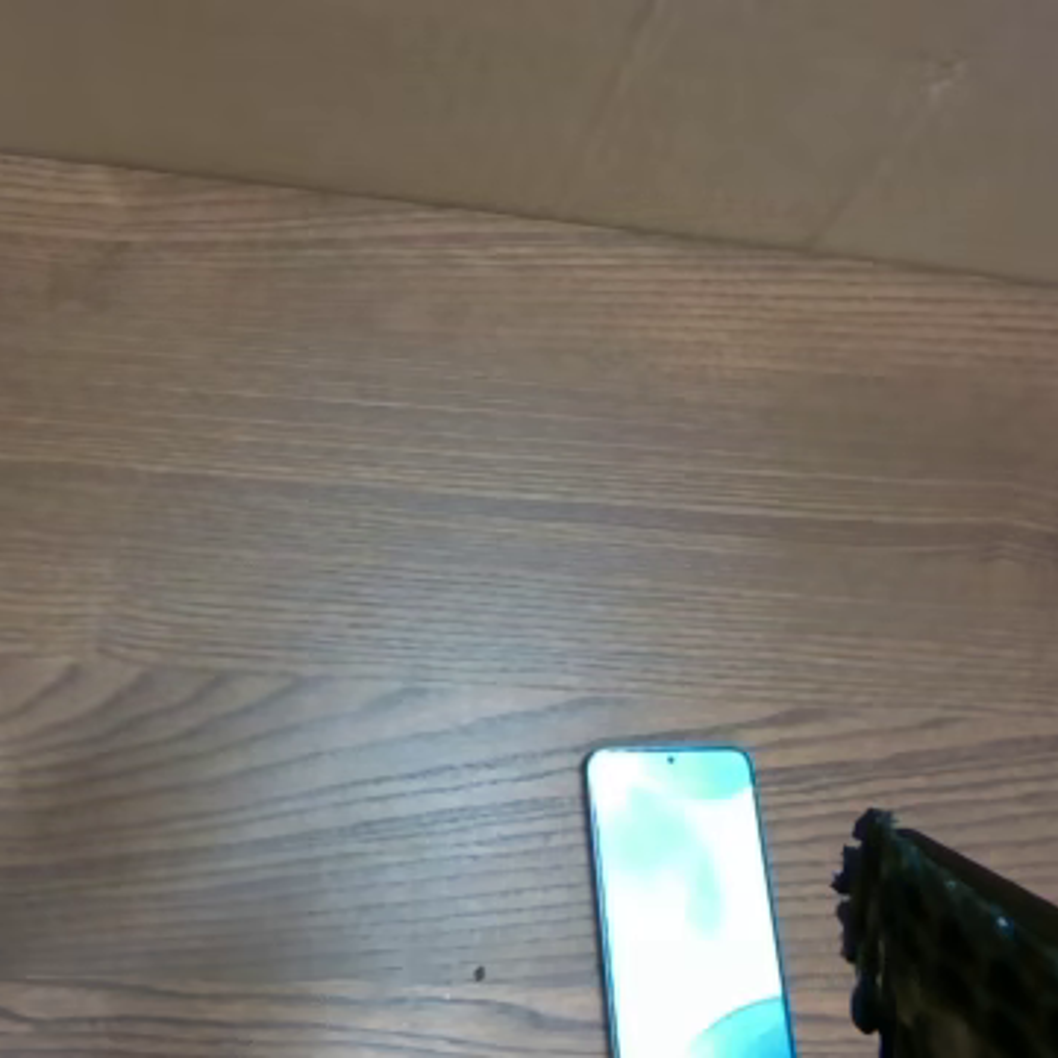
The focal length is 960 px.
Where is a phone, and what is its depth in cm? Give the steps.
Position in the image: (680, 853)
Endpoints: (600, 911), (770, 896)
Size in pixels = sqrt((770 - 600)^2 + (911 - 896)^2) = 171 px
Physical size: about 7.5 cm
Depth = focal length * physical size / size in pixels = 960 * 7.5 / 171 = 42.1 cm
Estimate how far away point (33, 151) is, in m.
0.478
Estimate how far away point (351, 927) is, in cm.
38.1
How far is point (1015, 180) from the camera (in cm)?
48.0
